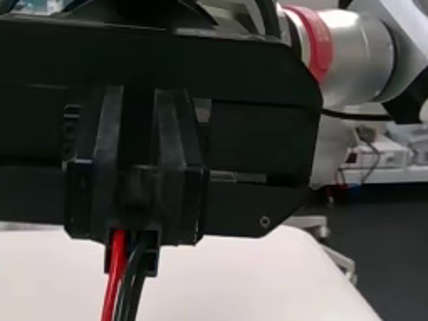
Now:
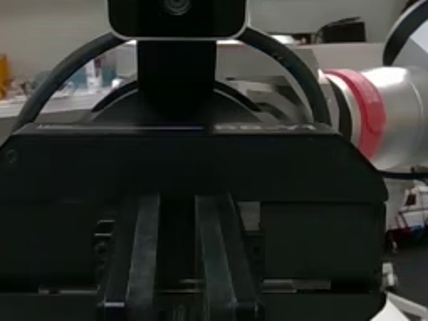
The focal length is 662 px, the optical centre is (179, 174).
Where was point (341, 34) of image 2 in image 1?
out of view
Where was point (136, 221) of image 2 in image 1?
[101, 99]
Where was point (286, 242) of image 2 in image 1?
[229, 139]
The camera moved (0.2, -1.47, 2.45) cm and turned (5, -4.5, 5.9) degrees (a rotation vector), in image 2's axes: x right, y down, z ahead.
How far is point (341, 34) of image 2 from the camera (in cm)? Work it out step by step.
Match in image 1: out of view, so can't triangulate
Depth ~ 339.9 cm
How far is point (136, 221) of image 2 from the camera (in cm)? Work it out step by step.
Match in image 1: (101, 99)
Lens distortion: small
Without the rotation = (101, 99) rotated by (-5, 4.5, -5.9) degrees = (149, 163)
Parallax in y = 163 - 221 = -58 px
Pixels from centre = 163 - 174 = -11 px
Depth = (focal length * move down - pixels from centre * move ahead) / parallax = (662 * (-1.47) - (-11) * 2.45) / (-58) = (-973.14 - (-26.95)) / (-58) = -946.19 / (-58) = 16.3 cm
